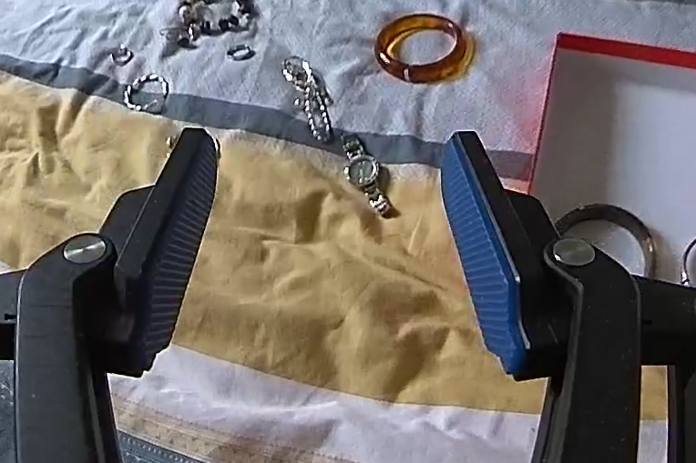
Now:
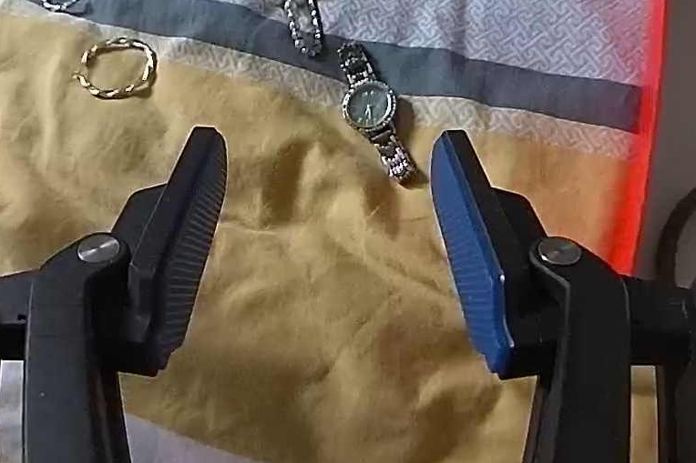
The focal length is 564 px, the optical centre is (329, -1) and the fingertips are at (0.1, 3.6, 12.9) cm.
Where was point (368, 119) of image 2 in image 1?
[361, 178]
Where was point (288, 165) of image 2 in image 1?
[312, 205]
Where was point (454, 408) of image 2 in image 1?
[420, 341]
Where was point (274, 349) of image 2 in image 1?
[310, 308]
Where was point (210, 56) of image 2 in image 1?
[258, 142]
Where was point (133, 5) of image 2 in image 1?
[199, 108]
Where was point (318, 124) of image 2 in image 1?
[329, 182]
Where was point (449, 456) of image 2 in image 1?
[418, 374]
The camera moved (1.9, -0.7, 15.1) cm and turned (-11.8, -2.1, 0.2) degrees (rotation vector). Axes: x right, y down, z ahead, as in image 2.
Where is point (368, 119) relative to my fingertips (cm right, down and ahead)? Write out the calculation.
Match in image 1: (361, 178)
Lens distortion: too large to triangulate
Estimated depth: about 23.4 cm
Right of the camera = (x - centre x) * depth / focal length = (368 - 329) * 23.4 / 564 = 1.6 cm
Down from the camera = (y - centre y) * depth / focal length = (119 - (-1)) * 23.4 / 564 = 5.0 cm
From the fingertips = (right, down, depth) - fingertips = (1.6, 5.0, 23.4) - (0.1, 3.6, 12.9) = (1.5, 1.4, 10.5) cm
If I closed now, would that point be between the fingertips? no
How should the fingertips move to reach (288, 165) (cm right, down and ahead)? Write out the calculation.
Match in image 1: (312, 205)
Lens distortion: too large to triangulate
Estimated depth: about 22.3 cm
Right of the camera: about -1.7 cm
Down from the camera: about 6.8 cm
From the fingertips = (right, down, depth) - fingertips = (-1.7, 6.8, 22.3) - (0.1, 3.6, 12.9) = (-1.8, 3.2, 9.4) cm
If I closed now, would that point be between the fingertips? no
